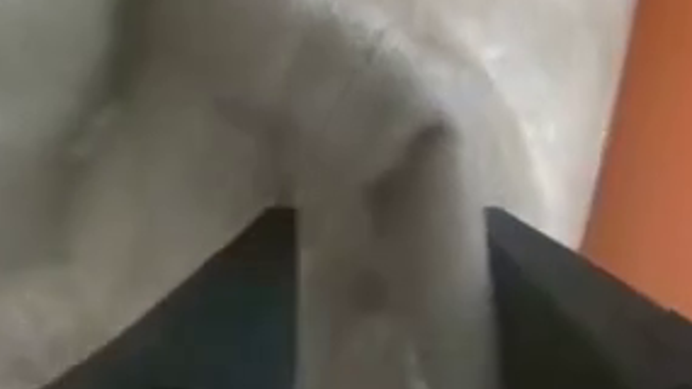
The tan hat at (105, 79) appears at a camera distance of 10 cm.
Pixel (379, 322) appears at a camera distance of 9 cm.
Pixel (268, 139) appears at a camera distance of 10 cm.
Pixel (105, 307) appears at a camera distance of 11 cm.
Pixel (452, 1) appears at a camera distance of 11 cm.
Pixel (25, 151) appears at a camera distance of 10 cm.
